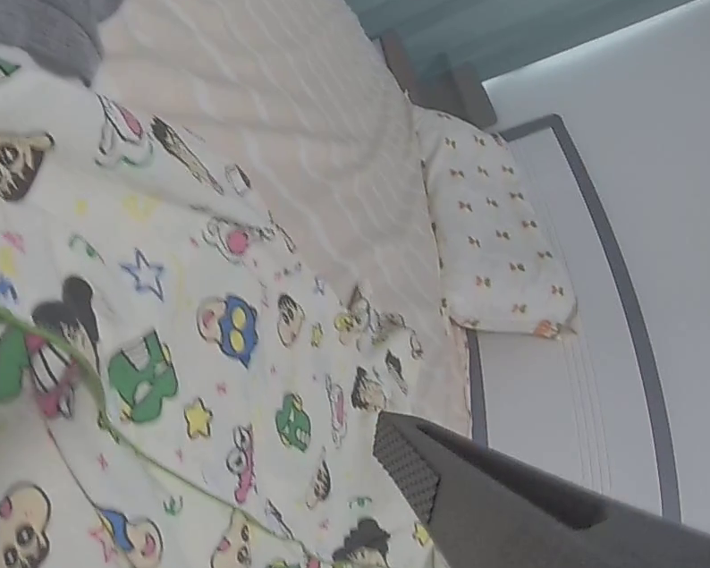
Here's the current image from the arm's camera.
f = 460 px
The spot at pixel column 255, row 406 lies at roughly 316 millimetres from the camera.
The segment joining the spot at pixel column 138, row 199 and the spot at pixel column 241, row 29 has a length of 321 millimetres.
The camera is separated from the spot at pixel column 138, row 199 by 207 millimetres.
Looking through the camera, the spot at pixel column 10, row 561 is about 135 millimetres away.
